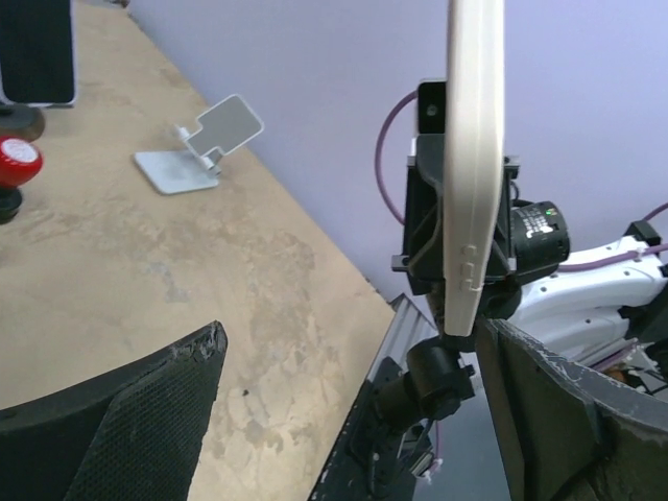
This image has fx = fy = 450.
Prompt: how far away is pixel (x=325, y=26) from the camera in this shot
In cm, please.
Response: Roughly 74.2 cm.

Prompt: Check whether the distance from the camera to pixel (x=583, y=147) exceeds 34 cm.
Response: Yes.

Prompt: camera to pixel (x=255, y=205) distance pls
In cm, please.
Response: Maybe 71.5 cm.

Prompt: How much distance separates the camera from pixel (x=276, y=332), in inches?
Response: Close to 22.6 in.

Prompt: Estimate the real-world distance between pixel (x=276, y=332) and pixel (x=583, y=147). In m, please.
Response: About 0.540 m, straight-line.

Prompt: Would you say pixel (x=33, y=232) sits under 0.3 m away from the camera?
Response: No.

